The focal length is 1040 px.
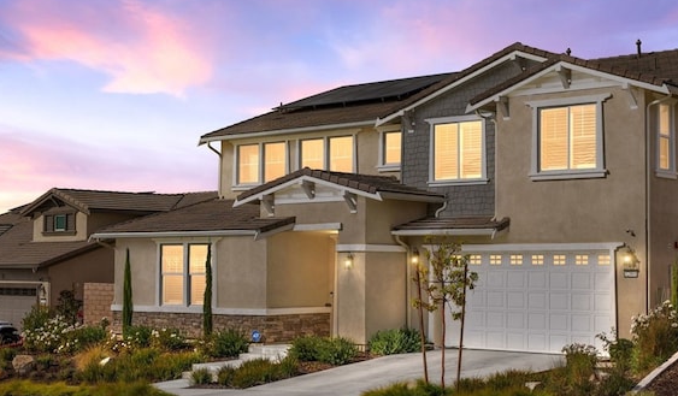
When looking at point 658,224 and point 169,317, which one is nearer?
point 658,224

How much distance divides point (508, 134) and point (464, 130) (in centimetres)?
211

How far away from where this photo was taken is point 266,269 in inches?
1094

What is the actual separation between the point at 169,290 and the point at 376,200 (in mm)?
7529

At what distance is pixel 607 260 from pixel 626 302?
3.58 ft

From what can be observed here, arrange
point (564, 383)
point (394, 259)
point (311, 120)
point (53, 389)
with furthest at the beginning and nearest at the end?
point (311, 120) → point (394, 259) → point (53, 389) → point (564, 383)

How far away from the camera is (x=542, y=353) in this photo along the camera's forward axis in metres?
25.0

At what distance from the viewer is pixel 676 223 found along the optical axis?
24819mm

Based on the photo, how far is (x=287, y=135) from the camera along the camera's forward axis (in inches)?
1305

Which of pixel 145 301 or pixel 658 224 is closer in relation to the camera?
pixel 658 224

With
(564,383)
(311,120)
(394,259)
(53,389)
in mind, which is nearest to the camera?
(564,383)

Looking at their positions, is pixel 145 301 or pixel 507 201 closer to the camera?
pixel 507 201

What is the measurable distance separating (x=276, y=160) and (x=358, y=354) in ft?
31.4

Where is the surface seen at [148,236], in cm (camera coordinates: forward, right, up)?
(3067, -562, -114)

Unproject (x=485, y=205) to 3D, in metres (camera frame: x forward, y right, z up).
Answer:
(26.87, 3.80, -0.19)

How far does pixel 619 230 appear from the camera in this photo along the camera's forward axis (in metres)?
24.0

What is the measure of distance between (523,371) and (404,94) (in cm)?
1298

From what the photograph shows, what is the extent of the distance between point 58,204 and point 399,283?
60.4ft

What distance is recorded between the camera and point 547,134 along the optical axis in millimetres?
25183

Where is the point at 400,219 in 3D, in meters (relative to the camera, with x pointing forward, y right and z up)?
(27.56, 1.63, -0.58)

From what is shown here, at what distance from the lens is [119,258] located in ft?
105

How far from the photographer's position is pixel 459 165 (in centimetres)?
2773

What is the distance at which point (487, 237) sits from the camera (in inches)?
1032
